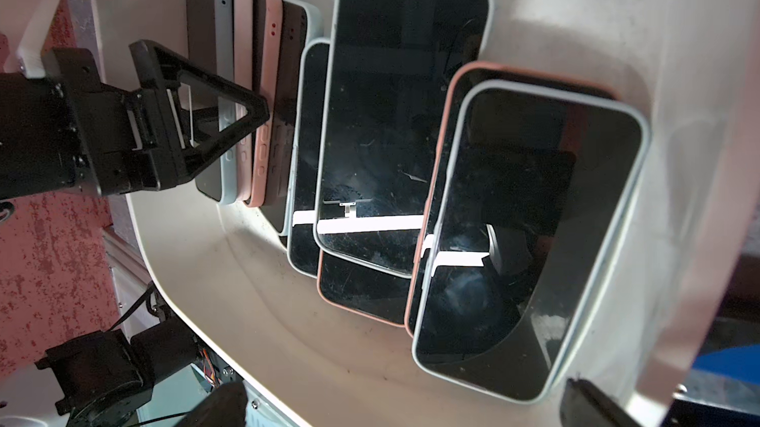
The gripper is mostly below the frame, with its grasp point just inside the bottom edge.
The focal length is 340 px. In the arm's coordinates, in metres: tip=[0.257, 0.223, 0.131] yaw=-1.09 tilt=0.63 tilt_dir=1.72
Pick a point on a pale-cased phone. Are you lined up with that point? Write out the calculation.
Pale-cased phone: pixel (528, 238)
Spot straight below the gripper: (507, 277)
Offset right in the picture ≈ 0.007 m
Offset up in the picture ≈ 0.020 m
Picture right, in the arm's axes = (cos(yaw), sin(yaw)) = (cos(-1.09), sin(-1.09)) = (0.462, -0.887)
Picture up, in the arm's axes = (-sin(yaw), cos(yaw)) = (0.887, 0.462)
Move = offset right × picture right + offset up × picture up = 0.007 × (0.462, -0.887) + 0.020 × (0.887, 0.462) = (0.021, 0.003) m
Target = tip + move = (0.257, 0.223) + (0.021, 0.003) = (0.278, 0.226) m
Distance to move = √(0.021² + 0.003²) = 0.021 m
Lined up (within 0.02 m)? 0.021 ≥ 0.02, so no
